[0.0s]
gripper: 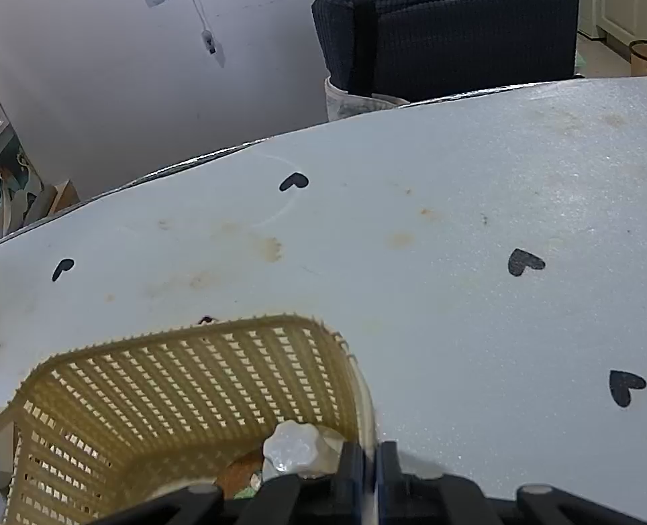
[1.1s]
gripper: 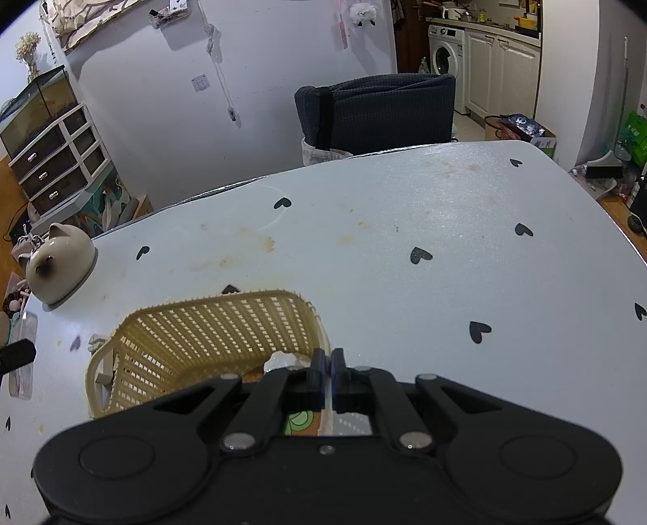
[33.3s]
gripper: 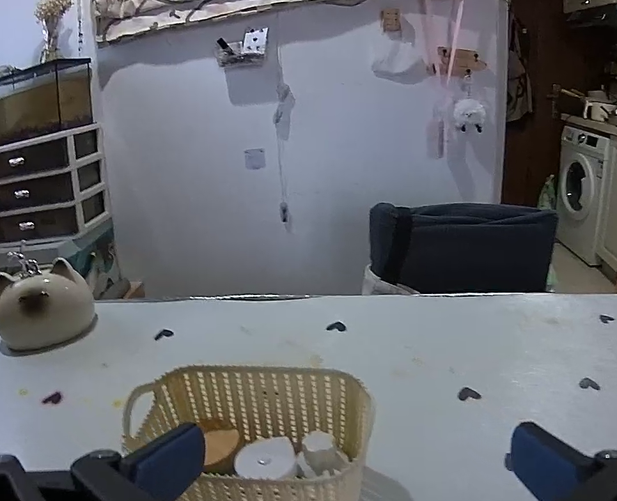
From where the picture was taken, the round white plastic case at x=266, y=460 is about 36.7cm away.
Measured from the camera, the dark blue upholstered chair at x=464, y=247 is 85.5cm away.
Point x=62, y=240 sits 114.2cm from the camera.
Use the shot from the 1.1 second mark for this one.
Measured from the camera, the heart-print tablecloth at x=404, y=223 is 37.8cm away.
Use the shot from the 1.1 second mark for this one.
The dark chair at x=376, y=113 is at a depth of 57.5cm.
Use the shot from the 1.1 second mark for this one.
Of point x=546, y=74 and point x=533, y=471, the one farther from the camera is point x=546, y=74.
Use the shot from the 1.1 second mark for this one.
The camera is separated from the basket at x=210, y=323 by 23.6cm.
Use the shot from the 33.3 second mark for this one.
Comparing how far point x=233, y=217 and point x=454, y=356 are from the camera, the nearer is point x=454, y=356.
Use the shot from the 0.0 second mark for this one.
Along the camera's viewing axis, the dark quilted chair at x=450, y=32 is 59.8cm out.
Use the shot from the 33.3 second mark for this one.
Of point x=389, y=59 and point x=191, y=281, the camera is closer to point x=389, y=59.
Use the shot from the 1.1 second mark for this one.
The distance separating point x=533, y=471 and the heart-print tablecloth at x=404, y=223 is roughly 36.2cm.
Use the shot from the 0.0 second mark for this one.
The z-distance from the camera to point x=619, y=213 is 34.0cm.
